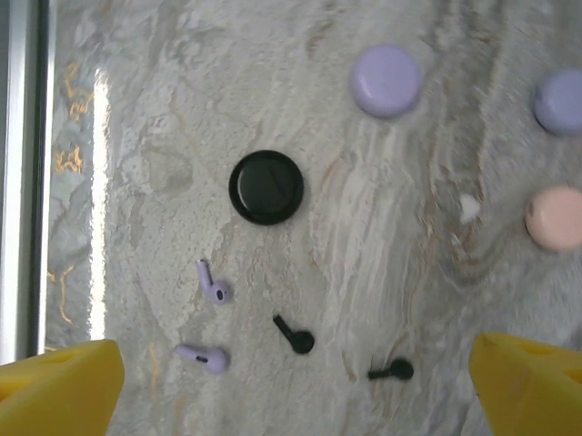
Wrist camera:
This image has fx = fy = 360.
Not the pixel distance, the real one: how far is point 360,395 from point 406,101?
209 mm.
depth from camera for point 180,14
239 mm.
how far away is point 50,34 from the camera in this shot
229 mm.
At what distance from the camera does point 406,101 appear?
245 mm.
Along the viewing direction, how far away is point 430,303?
260 mm.
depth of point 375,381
251 mm.
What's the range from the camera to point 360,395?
249 mm.
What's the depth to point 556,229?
259 mm.
